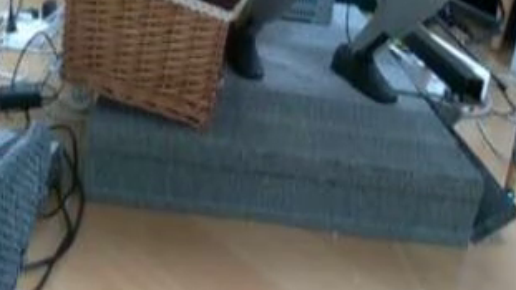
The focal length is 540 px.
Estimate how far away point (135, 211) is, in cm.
99.4
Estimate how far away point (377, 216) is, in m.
1.024
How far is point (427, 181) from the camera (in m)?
1.007
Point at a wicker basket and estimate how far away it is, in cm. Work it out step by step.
Pixel: (146, 42)
Endpoints: (66, 18), (220, 71)
Apparent span = √((220 − 66)² + (71 − 18)²) = 163 px
True span ≈ 28.6 cm
Distance = focal length × true span ÷ apparent span = 540 × 28.6 ÷ 163 = 94.7 cm
